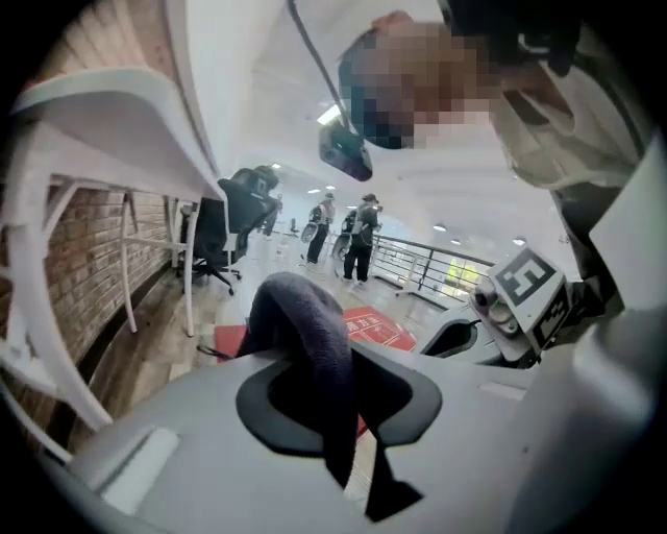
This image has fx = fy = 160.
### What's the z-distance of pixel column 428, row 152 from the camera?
approx. 3.10 metres

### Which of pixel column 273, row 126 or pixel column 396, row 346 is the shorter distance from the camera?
pixel column 396, row 346

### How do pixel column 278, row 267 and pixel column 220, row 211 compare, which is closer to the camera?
pixel column 220, row 211

